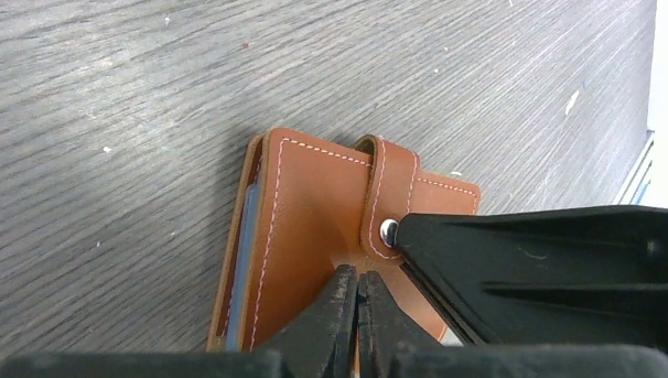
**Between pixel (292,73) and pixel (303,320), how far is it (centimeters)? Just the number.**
7.7

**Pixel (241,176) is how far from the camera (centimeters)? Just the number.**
13.2

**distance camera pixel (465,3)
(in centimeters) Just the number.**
21.0

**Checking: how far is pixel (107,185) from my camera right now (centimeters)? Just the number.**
10.8

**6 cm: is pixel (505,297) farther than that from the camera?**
Yes.

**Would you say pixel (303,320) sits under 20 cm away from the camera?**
Yes.

